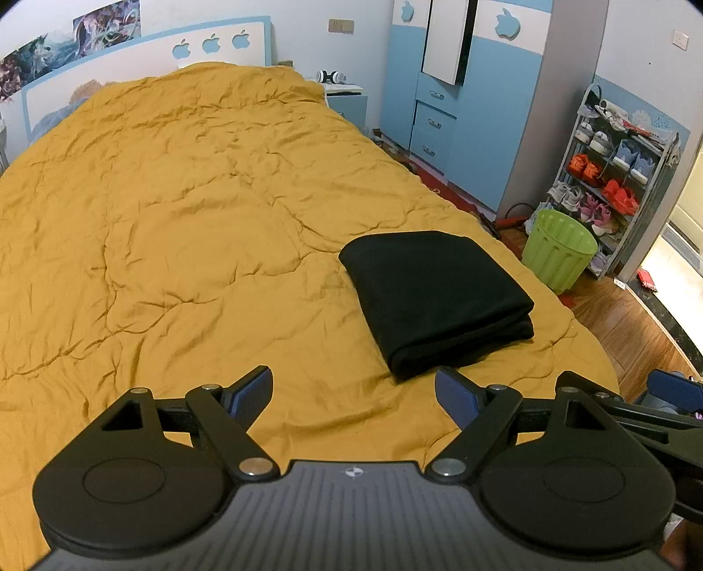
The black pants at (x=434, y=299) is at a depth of 13.2 inches.
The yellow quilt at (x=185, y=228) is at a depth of 19.3 inches.
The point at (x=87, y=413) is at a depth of 10.0 inches.
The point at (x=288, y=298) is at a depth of 15.7 inches.
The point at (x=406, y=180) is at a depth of 26.1 inches.
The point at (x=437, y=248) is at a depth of 15.8 inches.
